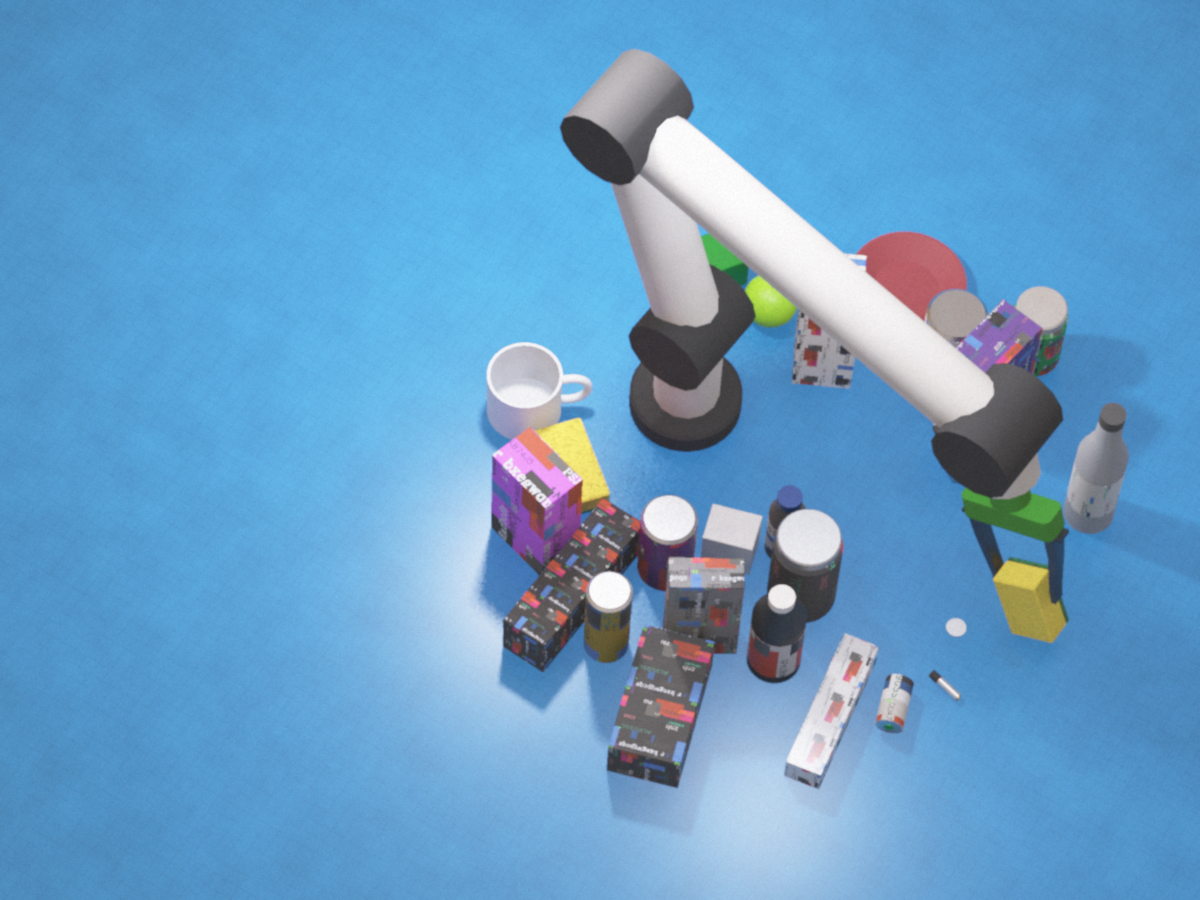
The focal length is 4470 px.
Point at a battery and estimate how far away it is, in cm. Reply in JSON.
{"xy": [894, 703], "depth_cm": 514.4}
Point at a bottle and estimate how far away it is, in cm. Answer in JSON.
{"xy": [776, 635], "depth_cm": 509.2}
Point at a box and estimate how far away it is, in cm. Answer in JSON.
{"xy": [705, 600], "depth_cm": 509.0}
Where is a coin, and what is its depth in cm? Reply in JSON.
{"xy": [956, 627], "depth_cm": 523.0}
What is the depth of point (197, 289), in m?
5.434
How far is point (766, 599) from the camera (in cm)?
509.7
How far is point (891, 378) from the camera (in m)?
4.962
